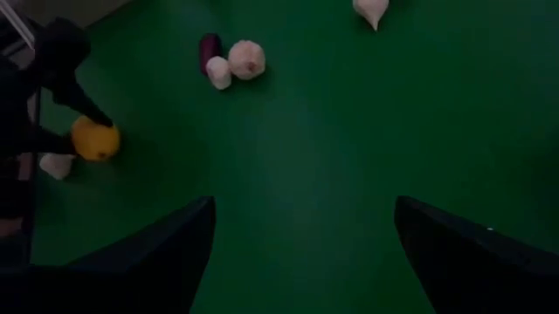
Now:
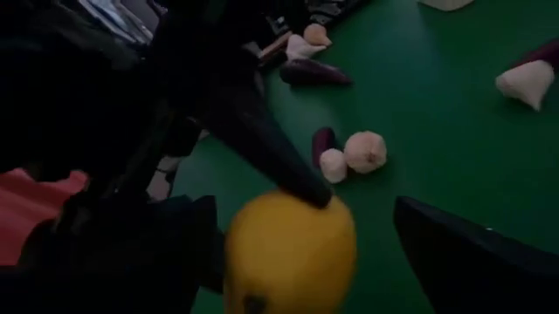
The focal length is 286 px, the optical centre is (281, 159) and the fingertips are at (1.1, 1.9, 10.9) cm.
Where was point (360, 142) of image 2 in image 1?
[242, 51]
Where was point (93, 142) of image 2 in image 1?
out of view
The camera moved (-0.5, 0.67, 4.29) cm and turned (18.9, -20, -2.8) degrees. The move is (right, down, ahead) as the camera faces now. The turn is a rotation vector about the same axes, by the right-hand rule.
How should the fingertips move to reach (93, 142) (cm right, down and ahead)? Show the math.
In image 1: out of view, so can't triangulate
Depth by eye ~ 11.3 cm
Right of the camera = (x - centre x) * depth / focal length = (93 - 281) * 11.3 / 286 = -7.4 cm
Down from the camera = (y - centre y) * depth / focal length = (142 - 159) * 11.3 / 286 = -0.7 cm
From the fingertips = (right, down, depth) - fingertips = (-7.4, -0.7, 11.3) - (1.1, 1.9, 10.9) = (-8.5, -2.6, 0.4) cm
Between the fingers? no
